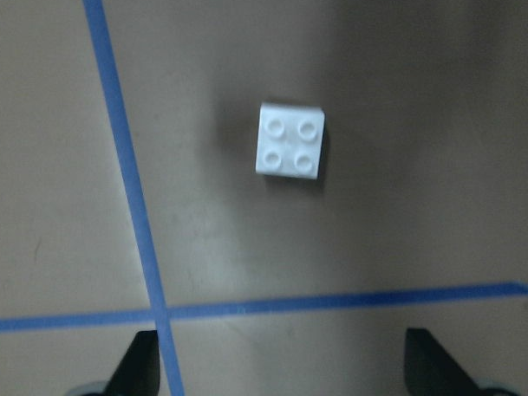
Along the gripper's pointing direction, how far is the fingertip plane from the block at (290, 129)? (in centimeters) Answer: approximately 5.4 cm
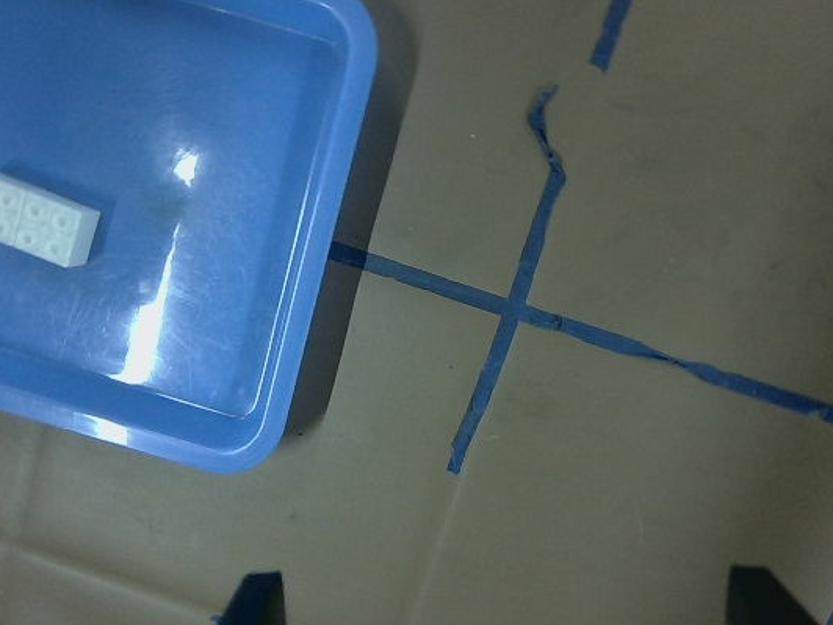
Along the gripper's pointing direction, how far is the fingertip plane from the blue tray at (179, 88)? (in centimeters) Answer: approximately 25.4 cm
